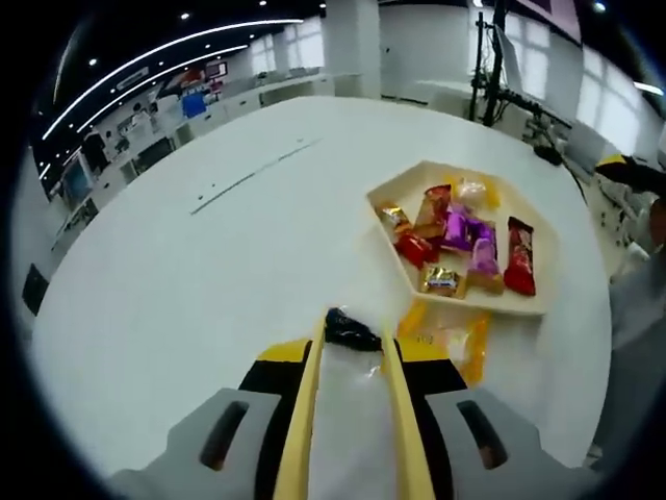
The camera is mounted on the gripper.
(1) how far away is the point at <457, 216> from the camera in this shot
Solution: 0.197 metres.
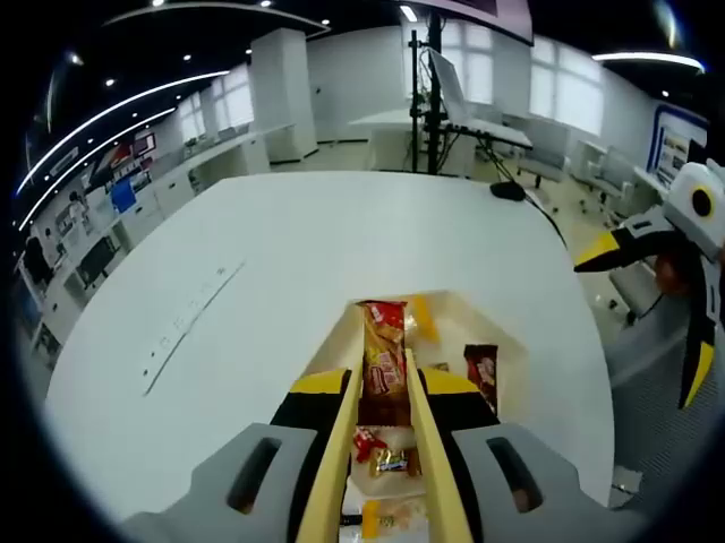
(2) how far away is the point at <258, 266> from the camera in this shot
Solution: 0.369 metres.
